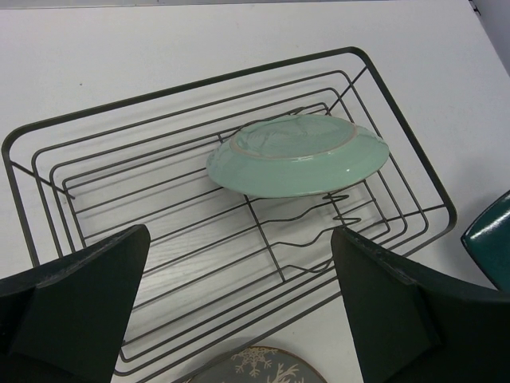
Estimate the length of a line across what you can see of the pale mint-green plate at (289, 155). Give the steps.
Real size ≈ 18.6 cm
Edges: (207, 163), (387, 148)
Apparent size = √((387 − 207)² + (163 − 148)²) = 181 px
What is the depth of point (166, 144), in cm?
40.9
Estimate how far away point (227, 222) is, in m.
0.40
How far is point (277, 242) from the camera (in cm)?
40.2
